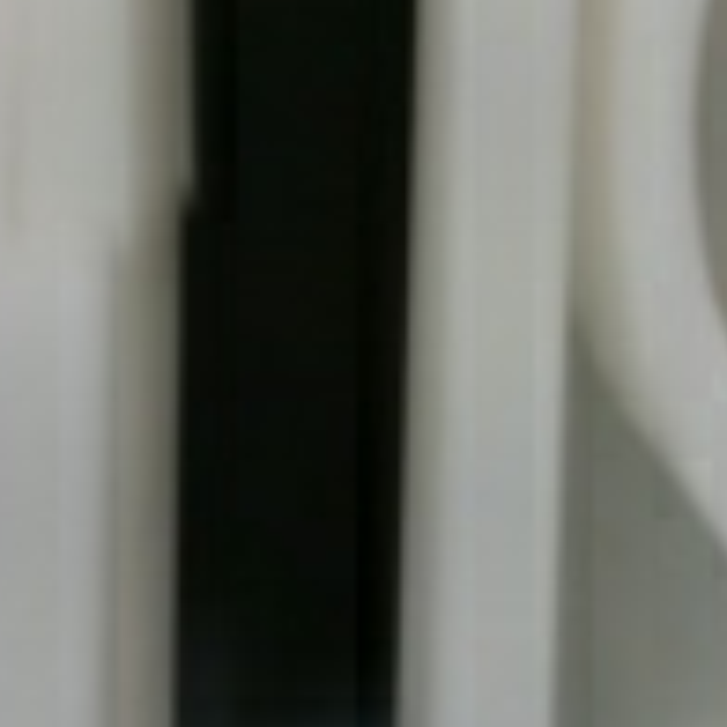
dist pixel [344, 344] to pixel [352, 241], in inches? Around 0.2 inches.
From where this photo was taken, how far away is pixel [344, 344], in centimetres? Around 9.9 centimetres.
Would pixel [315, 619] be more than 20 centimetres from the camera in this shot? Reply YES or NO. NO.
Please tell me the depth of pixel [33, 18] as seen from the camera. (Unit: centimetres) Around 6.7 centimetres.
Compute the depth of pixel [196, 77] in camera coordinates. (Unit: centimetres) Around 9.7 centimetres.
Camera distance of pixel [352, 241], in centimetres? Around 9.8 centimetres.
